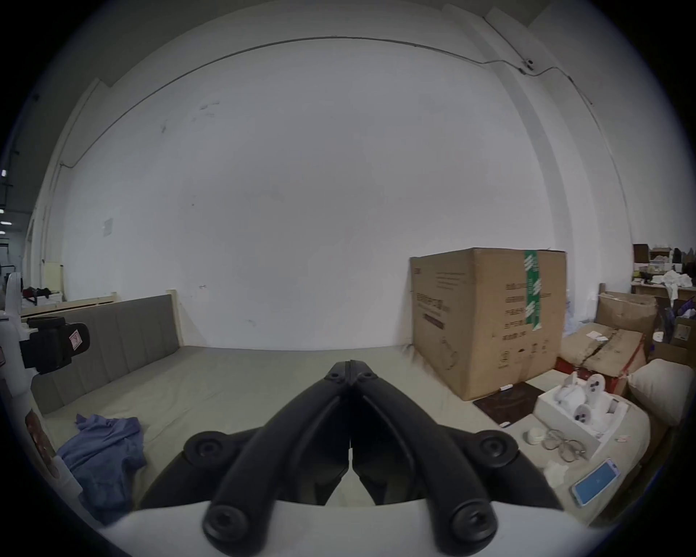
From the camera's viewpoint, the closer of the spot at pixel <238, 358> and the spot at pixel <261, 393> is the spot at pixel <261, 393>.
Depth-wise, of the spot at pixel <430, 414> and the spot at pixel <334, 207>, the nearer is the spot at pixel <430, 414>.
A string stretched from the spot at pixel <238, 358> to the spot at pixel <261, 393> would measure 410 mm.
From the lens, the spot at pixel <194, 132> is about 1029 mm away.
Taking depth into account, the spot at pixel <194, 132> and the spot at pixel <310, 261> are 1437 mm apart.
